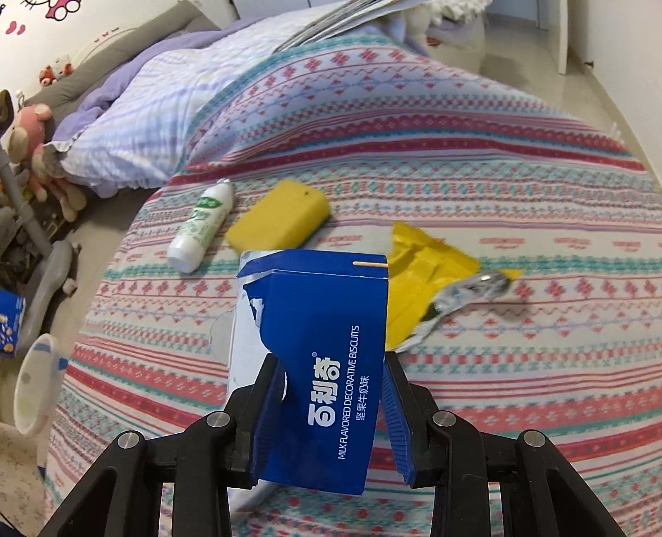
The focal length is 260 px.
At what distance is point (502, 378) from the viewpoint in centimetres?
16.5

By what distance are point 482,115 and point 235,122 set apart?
28.2cm

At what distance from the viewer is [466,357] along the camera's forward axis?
0.180 metres

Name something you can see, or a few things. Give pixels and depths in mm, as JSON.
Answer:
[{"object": "blue biscuit box", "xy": [321, 372], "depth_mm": 103}]

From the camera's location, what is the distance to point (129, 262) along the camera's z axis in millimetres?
346

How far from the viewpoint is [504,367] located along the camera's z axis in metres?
0.168

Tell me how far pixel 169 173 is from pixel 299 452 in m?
0.627

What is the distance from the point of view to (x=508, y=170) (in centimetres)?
25.8

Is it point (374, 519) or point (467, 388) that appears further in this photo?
point (467, 388)

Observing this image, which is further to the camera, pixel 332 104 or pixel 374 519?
pixel 332 104

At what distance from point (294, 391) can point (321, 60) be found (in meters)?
0.287

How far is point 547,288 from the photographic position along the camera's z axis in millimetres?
187

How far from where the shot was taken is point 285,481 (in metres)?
0.094

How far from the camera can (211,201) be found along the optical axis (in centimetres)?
29.0

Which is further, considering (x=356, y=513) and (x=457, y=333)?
(x=457, y=333)

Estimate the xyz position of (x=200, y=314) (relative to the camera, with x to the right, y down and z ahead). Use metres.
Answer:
(-0.123, 0.038, 0.257)

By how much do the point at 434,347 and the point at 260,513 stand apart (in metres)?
0.174

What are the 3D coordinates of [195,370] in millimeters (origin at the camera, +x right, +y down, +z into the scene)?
(-117, 83, 226)
